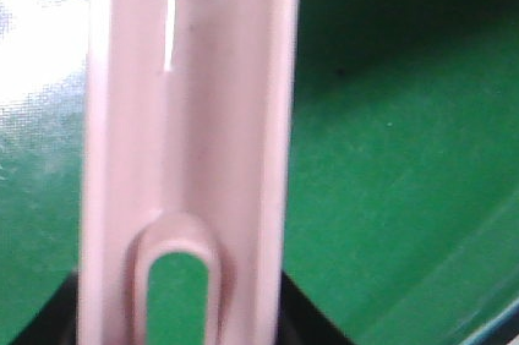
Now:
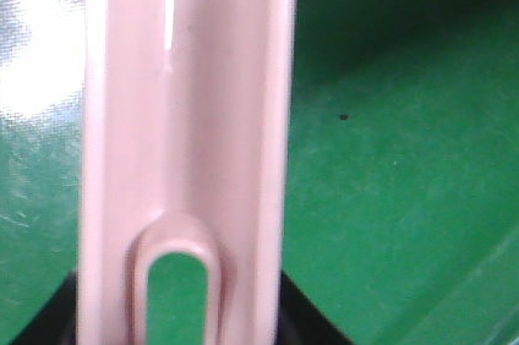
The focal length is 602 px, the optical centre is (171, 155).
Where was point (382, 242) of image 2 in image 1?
[371, 209]
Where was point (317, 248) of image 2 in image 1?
[305, 214]
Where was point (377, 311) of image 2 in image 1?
[361, 282]
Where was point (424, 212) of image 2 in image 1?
[415, 178]
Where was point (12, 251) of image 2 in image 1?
out of view
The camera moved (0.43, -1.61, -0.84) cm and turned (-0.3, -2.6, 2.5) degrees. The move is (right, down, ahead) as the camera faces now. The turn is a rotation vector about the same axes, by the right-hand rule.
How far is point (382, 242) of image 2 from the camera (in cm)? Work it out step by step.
Same point in image 1: (371, 209)
Lens distortion: small
With the camera's turn undone = (371, 209) rotated by (0.3, 2.6, -2.5) degrees = (404, 197)
Shift in y = 197 - 242 = -45 px
Pixels from centre = 197 - 155 = 42 px
Depth = (focal length · move down - pixels from centre · move ahead) / shift = (602 · (-1.61) - 42 · (-0.84)) / (-45) = (-969.22 - (-35.28)) / (-45) = -933.94 / (-45) = 20.8 cm
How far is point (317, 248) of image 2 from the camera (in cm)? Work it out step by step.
Same point in image 1: (305, 214)
Lens distortion: small
With the camera's turn undone = (305, 214) rotated by (0.3, 2.6, -2.5) degrees = (336, 205)
Shift in y = 205 - 248 = -43 px
Pixels from centre = 205 - 155 = 50 px
Depth = (focal length · move down - pixels from centre · move ahead) / shift = (602 · (-1.61) - 50 · (-0.84)) / (-43) = (-969.22 - (-42)) / (-43) = -927.22 / (-43) = 21.6 cm
